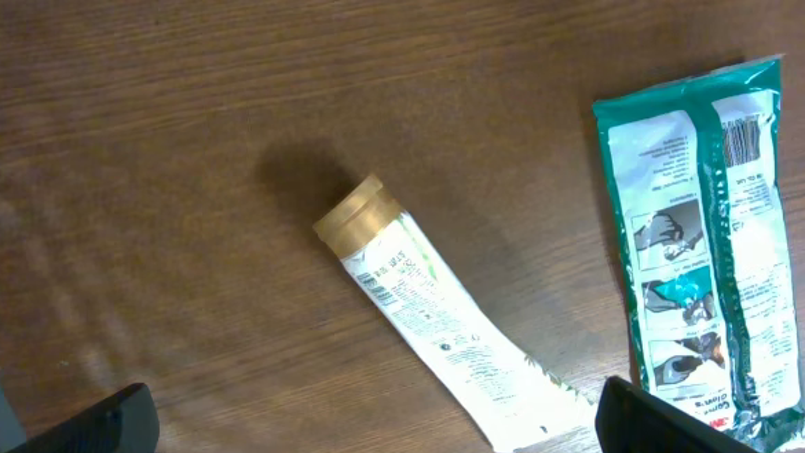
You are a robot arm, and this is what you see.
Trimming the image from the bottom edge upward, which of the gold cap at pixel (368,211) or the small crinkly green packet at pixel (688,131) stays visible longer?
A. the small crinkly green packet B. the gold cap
A.

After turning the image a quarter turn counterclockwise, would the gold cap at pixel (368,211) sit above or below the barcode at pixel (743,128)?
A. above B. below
B.

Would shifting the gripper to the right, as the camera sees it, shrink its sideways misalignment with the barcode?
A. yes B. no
A.

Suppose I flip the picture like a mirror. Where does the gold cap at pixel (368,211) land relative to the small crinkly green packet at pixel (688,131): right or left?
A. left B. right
B.

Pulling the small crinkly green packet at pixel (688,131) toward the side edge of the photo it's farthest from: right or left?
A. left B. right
A.

